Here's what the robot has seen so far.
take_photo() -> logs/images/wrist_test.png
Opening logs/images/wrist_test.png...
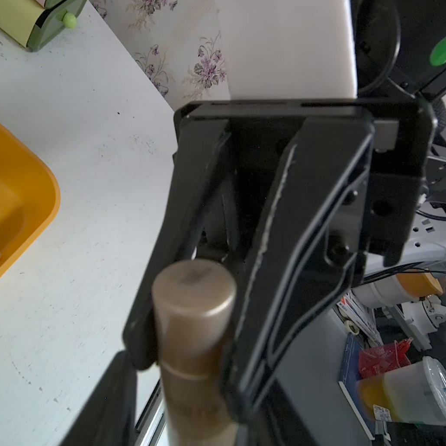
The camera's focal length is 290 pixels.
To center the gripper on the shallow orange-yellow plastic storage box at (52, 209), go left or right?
Horizontally, the shallow orange-yellow plastic storage box at (52, 209) is offset from the gripper to the left.
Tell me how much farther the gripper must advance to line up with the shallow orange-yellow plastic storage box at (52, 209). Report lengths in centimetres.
For the fingertips to be even with the shallow orange-yellow plastic storage box at (52, 209), the arm must advance 21.3 centimeters.
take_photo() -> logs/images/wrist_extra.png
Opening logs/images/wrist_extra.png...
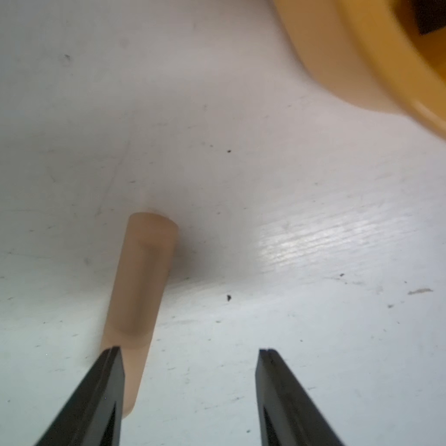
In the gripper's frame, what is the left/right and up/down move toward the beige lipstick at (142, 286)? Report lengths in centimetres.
In the plane at right angles to the fingers, the tool must move to align with the beige lipstick at (142, 286) by 2.4 centimeters to the left and 0.2 centimeters up.
